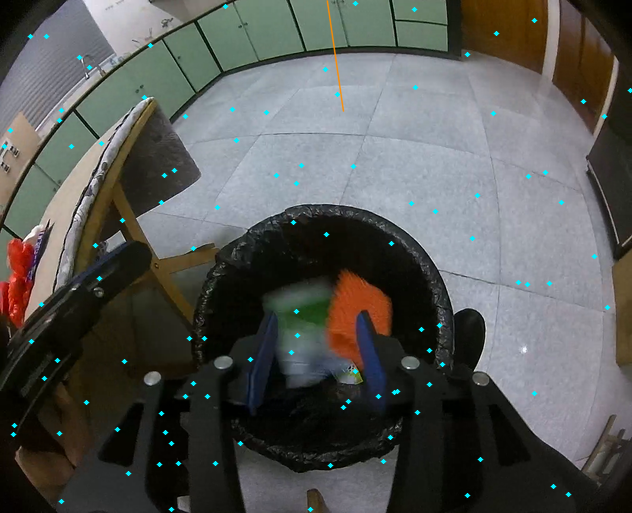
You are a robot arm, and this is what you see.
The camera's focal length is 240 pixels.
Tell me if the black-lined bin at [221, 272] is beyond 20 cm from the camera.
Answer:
Yep.
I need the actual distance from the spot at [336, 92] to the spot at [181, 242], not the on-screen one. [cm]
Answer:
About 101.9 cm.
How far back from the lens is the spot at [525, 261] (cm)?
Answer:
About 47.4 cm.
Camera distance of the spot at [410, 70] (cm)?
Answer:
About 102.4 cm.
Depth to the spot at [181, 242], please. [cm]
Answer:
About 80.2 cm.
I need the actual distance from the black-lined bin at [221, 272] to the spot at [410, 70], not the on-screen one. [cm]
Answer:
About 148.9 cm.
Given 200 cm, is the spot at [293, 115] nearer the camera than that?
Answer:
Yep.
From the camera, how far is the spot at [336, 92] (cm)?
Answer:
About 102.3 cm.
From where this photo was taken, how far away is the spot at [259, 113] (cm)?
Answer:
About 109.4 cm.
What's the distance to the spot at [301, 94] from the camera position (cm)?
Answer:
About 109.1 cm.
